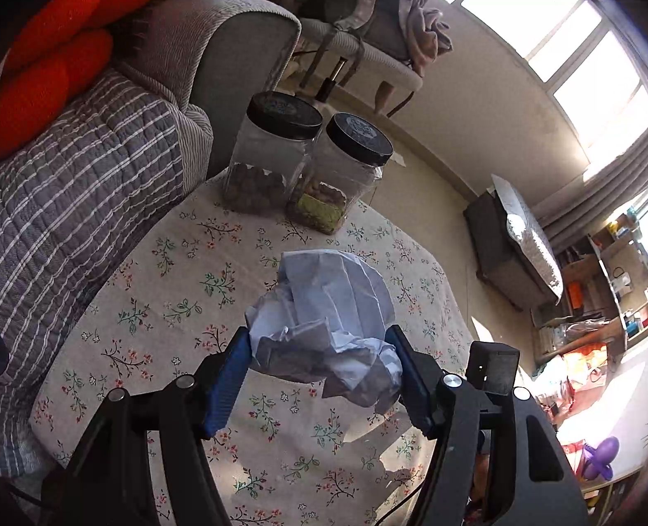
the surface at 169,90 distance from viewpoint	201 mm
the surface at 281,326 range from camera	104 mm
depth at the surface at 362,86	1350 mm
